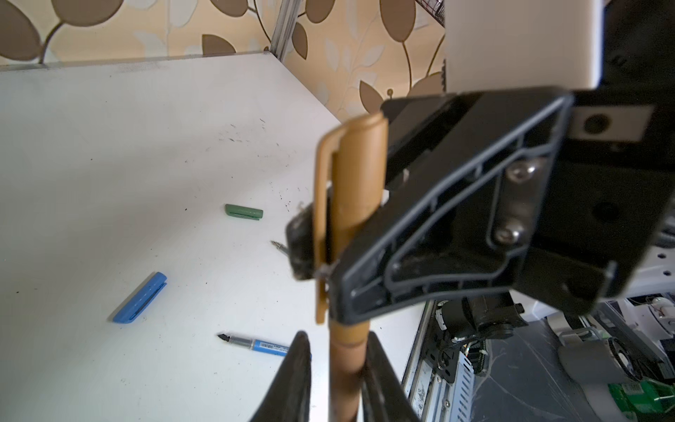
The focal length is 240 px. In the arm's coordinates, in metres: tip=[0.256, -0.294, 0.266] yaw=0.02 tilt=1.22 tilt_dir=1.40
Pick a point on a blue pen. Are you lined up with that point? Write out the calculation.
Blue pen: pixel (258, 346)
Where the gripper would land if lowered straight down: (232, 398)
Gap right in the image ≈ 0.017 m
Gap up in the image ≈ 0.049 m
Image right, in the arm's axes = (cos(yaw), sin(yaw)) = (cos(0.02), sin(0.02)) = (1.000, 0.020)
Image up, in the arm's axes = (-sin(yaw), cos(yaw)) = (-0.020, 1.000)
Move = gap right × image right + gap up × image up = 0.017 × (1.000, 0.020) + 0.049 × (-0.020, 1.000) = (0.016, 0.049) m
Target = tip + move = (0.256, -0.294) + (0.016, 0.049) = (0.272, -0.245) m
Length of the move = √(0.016² + 0.049²) = 0.052 m
Lined up (within 0.02 m)? 0.052 ≥ 0.02, so no
